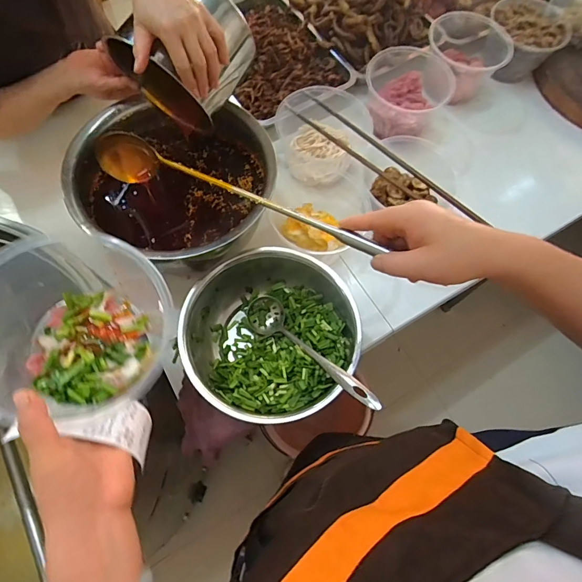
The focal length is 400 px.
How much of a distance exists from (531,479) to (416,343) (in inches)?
48.96

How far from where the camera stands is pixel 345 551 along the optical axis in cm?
25.4

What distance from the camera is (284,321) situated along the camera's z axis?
0.645m

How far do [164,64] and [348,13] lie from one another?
0.540 m

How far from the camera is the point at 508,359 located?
1380 millimetres

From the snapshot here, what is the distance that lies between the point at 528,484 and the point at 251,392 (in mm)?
380

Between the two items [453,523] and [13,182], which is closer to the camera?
[453,523]

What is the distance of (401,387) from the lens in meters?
1.555

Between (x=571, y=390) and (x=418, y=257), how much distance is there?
4.328 ft

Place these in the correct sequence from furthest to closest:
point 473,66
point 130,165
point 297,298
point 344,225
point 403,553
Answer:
point 473,66 > point 297,298 > point 130,165 > point 344,225 > point 403,553

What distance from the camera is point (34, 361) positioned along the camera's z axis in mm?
407

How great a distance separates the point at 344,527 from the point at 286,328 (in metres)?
0.391

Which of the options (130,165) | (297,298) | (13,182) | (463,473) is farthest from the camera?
(13,182)

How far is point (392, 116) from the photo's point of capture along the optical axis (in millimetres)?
764

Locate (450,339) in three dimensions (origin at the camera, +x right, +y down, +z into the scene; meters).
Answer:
(0.562, 0.171, 1.392)

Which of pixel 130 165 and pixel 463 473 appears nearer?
pixel 463 473

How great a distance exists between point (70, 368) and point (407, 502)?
0.332 m

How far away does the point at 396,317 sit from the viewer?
0.673 metres

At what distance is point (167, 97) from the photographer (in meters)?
0.615

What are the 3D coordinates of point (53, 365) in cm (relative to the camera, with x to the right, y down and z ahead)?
(-23.9, 7.5, 40.0)

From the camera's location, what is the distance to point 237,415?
51.9 cm

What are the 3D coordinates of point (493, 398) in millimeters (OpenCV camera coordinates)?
(781, 414, 1528)
